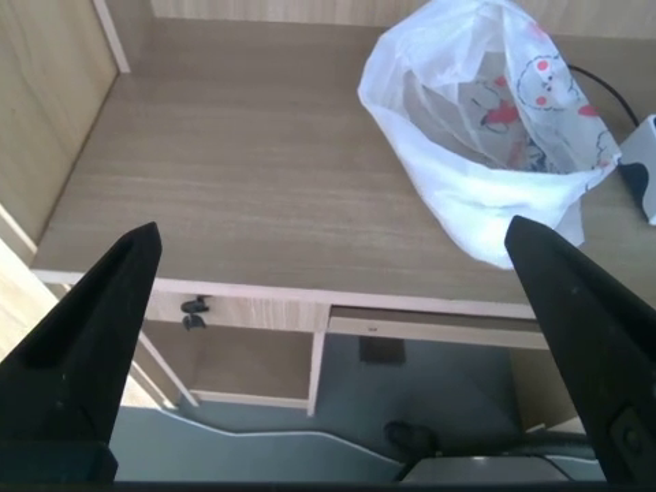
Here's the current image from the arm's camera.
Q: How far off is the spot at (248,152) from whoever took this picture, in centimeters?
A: 55.9 centimeters or so.
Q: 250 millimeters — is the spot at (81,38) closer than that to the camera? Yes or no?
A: no
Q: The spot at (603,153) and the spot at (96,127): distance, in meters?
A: roughly 0.589 meters
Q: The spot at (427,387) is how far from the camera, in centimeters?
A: Roughly 113.8 centimeters from the viewpoint.
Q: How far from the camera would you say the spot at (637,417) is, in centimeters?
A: 8.5 centimeters, roughly.
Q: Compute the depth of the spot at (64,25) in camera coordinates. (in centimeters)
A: 49.3 centimeters from the camera.
